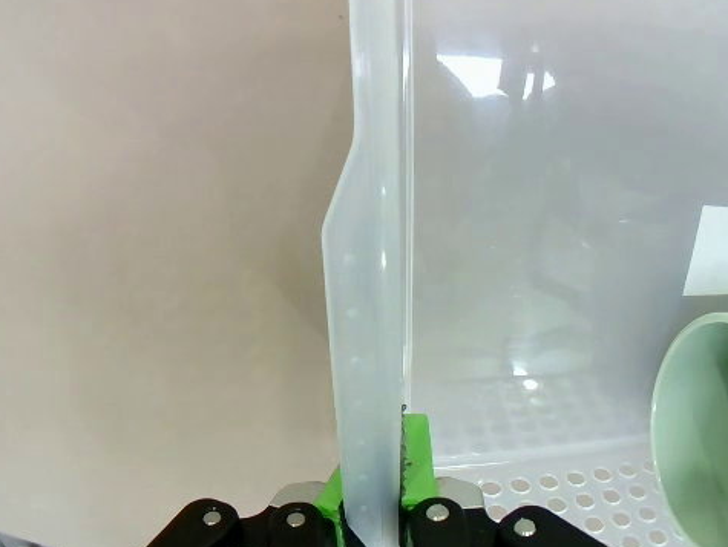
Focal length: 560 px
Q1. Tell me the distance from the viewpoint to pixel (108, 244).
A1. 21.0 centimetres

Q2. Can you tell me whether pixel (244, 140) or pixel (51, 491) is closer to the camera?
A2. pixel (244, 140)

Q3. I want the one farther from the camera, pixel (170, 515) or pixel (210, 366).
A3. pixel (170, 515)

